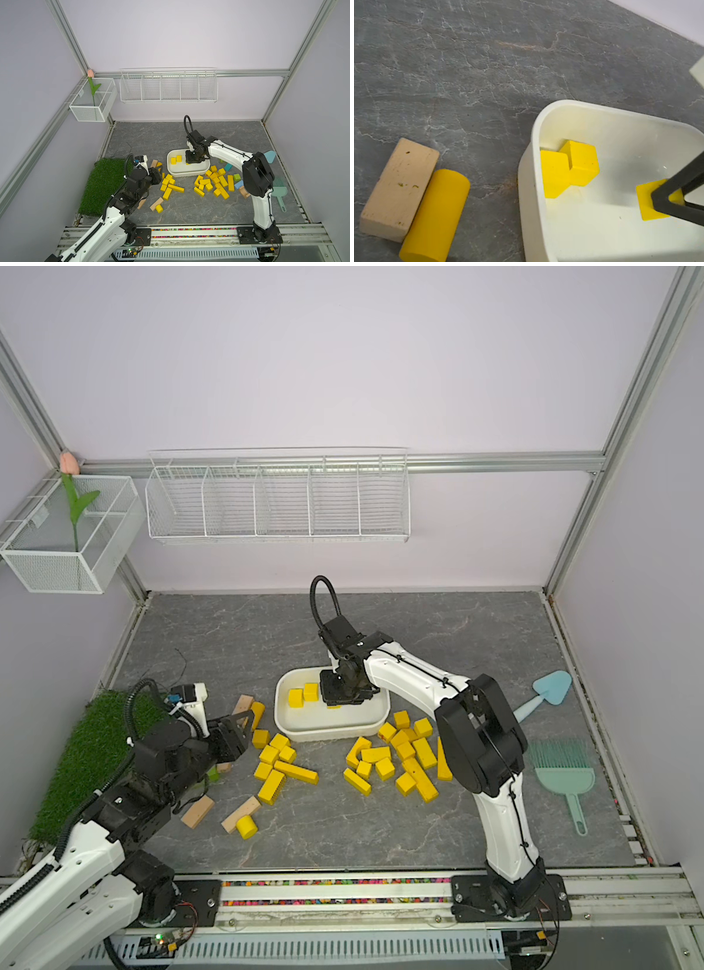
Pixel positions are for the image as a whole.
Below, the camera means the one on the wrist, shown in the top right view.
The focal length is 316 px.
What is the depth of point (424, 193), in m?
0.219
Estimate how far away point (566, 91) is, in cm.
39.0
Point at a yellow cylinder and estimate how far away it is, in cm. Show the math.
Position in the image: (435, 218)
Endpoints: (416, 212), (457, 226)
Span in the image = √((457 − 416)² + (226 − 212)²) = 43 px
True span ≈ 2.9 cm
Depth = focal length × true span / span in the image = 316 × 2.9 / 43 = 21.3 cm
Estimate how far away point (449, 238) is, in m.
0.217
